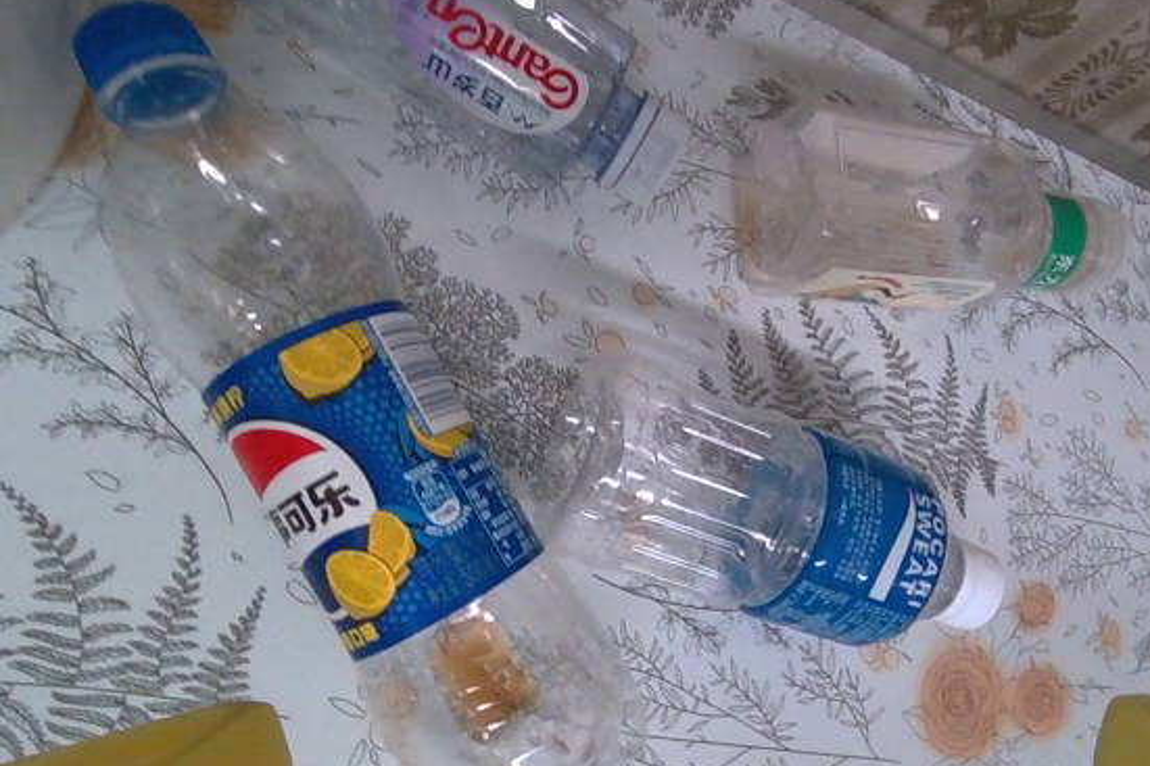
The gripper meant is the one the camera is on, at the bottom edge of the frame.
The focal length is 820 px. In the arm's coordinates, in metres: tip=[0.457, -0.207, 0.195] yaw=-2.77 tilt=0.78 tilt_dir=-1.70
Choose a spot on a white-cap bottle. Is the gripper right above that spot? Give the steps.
White-cap bottle: pixel (804, 522)
Going straight down, the gripper lands at: (484, 677)
Error right in the image ≈ 0.090 m
Error up in the image ≈ 0.040 m
Image right, in the arm's axes = (cos(yaw), sin(yaw)) = (cos(-2.77), sin(-2.77)) = (-0.932, -0.363)
Image up, in the arm's axes = (-sin(yaw), cos(yaw)) = (0.363, -0.932)
Move = error right × image right + error up × image up = 0.090 × (-0.932, -0.363) + 0.040 × (0.363, -0.932) = (-0.069, -0.070) m
Target = tip + move = (0.457, -0.207) + (-0.069, -0.070) = (0.388, -0.277) m
Length of the move = √((-0.069)² + (-0.070)²) = 0.098 m
Lined up (within 0.02 m)? 0.098 ≥ 0.02, so no
